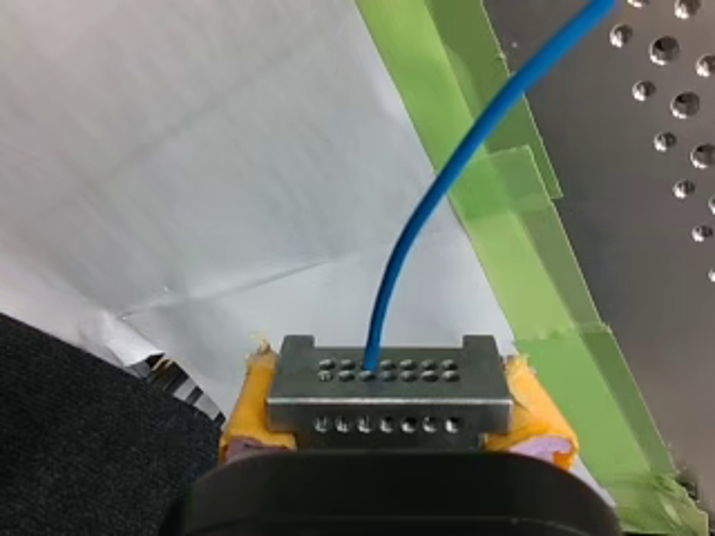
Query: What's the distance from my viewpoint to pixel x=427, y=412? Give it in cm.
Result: 10.5 cm
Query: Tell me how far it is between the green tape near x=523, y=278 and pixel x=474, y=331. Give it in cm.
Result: 4.3 cm
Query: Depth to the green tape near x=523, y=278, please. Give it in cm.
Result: 28.7 cm
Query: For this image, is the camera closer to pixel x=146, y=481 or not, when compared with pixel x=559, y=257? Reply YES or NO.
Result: NO
